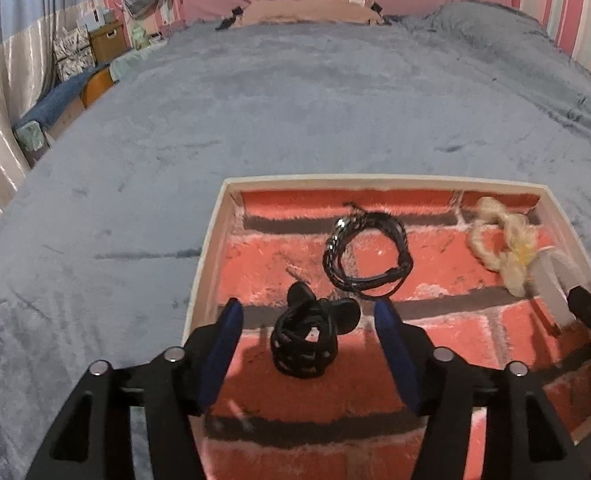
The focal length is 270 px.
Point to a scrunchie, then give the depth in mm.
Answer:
(502, 243), 189 mm

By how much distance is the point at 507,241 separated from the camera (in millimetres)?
174

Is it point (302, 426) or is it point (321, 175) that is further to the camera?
point (321, 175)

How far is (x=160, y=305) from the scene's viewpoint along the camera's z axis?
186 mm

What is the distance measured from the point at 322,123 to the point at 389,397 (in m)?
0.308

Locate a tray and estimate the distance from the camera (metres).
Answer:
(208, 257), 0.179 metres

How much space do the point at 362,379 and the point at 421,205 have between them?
0.518 feet

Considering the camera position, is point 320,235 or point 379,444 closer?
point 379,444

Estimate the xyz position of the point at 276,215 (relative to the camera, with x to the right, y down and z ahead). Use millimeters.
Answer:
(-16, -21, 233)

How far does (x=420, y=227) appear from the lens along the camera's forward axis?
8.52 inches

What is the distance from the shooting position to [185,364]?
74mm

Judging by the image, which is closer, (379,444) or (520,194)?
(379,444)

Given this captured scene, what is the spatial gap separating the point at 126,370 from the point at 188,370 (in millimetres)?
23

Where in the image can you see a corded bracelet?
[368, 255]

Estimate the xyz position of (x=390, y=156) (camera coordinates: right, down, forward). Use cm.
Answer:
(10.4, -9.1, 27.9)

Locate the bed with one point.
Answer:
[306, 106]

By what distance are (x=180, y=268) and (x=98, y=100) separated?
27.06 inches

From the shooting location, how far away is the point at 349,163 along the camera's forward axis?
27.5 centimetres

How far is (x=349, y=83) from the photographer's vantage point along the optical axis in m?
0.409

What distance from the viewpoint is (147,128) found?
0.361 metres

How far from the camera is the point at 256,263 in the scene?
8.14 inches
